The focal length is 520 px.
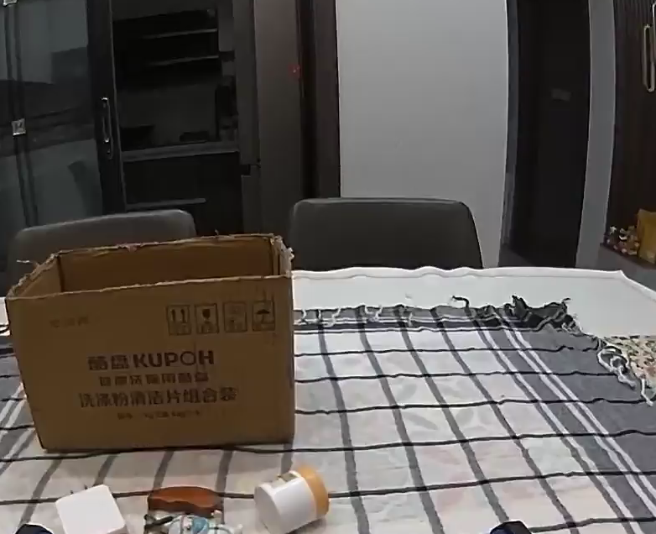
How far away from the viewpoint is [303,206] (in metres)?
0.962

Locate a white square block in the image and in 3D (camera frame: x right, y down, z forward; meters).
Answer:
(91, 515), at (-0.165, 0.168, 0.302)

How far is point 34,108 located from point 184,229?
1.138 meters

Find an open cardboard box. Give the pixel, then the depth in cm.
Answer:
[160,356], 38.1 cm

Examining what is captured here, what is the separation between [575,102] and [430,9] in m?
1.821

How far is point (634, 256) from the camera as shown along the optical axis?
250.7 cm

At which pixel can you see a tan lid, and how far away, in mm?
(315, 490), 325 mm

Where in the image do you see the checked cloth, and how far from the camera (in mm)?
(429, 473), 392 mm

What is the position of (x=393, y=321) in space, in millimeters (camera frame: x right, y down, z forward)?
(89, 72, 694)

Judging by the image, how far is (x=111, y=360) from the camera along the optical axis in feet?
1.231

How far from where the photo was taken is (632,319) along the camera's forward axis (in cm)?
73.6

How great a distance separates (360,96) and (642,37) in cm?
200.9

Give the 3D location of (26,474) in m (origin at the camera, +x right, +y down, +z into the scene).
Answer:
(-0.262, 0.171, 0.367)

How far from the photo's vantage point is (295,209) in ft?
3.143

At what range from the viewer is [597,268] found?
278.1 centimetres

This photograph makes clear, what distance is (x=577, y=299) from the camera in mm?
808

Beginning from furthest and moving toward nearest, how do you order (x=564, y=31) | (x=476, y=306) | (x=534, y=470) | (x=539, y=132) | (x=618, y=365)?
(x=539, y=132) > (x=564, y=31) > (x=476, y=306) > (x=618, y=365) > (x=534, y=470)

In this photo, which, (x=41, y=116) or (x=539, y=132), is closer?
(x=41, y=116)

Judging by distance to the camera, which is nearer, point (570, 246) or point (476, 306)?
point (476, 306)

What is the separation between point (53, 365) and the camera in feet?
1.210

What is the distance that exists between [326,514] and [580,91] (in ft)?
10.626
